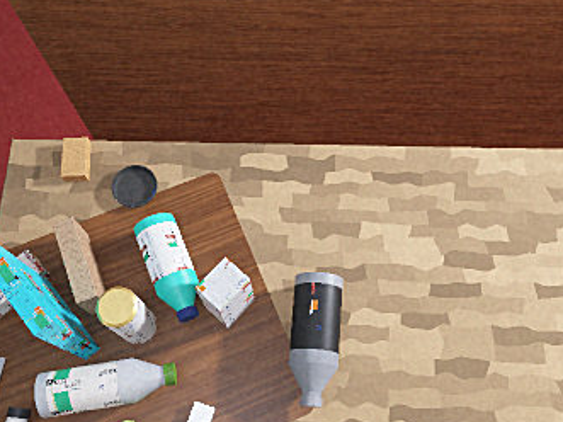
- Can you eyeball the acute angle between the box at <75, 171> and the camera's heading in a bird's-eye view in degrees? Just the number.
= 1
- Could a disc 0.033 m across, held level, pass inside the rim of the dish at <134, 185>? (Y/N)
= Y.
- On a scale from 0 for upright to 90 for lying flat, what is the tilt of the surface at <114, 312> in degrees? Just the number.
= 90
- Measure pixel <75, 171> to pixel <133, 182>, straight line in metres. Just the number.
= 0.090
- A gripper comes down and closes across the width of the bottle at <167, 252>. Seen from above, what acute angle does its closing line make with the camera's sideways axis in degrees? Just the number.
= 21
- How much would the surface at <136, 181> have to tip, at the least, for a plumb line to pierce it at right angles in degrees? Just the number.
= 1
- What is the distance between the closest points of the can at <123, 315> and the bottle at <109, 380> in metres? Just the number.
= 0.024
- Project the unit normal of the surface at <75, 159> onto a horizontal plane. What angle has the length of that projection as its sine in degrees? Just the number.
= 1
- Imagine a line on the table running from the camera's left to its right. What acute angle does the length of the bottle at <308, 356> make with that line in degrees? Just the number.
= 85
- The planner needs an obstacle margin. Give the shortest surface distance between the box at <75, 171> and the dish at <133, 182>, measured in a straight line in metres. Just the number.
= 0.041
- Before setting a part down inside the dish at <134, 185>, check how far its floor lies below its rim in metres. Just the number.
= 0.010
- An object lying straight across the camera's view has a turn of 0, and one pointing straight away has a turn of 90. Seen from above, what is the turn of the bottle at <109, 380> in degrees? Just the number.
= 9
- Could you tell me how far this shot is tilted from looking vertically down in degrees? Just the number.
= 21
